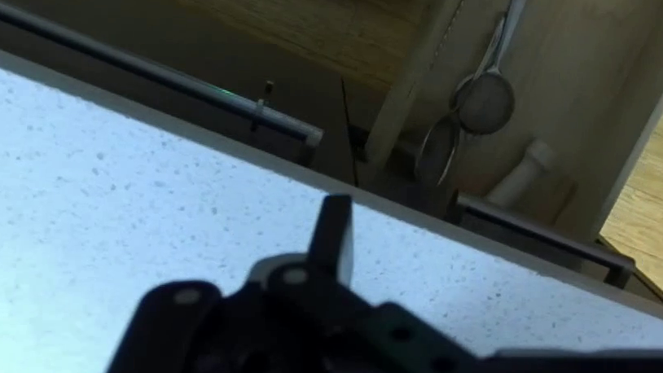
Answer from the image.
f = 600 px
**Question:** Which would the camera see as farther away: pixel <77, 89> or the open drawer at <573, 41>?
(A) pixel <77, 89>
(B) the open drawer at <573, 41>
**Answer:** (B) the open drawer at <573, 41>

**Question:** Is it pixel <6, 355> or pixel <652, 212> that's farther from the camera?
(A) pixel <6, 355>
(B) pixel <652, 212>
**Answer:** (B) pixel <652, 212>

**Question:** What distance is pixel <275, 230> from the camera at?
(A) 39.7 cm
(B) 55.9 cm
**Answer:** (A) 39.7 cm

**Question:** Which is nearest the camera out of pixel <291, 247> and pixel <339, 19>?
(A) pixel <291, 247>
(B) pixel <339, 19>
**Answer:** (A) pixel <291, 247>

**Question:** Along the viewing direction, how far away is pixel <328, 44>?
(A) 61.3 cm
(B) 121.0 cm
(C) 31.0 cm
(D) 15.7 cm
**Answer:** (B) 121.0 cm

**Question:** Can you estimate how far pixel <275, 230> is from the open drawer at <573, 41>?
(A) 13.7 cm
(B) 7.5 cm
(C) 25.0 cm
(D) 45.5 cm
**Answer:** (D) 45.5 cm

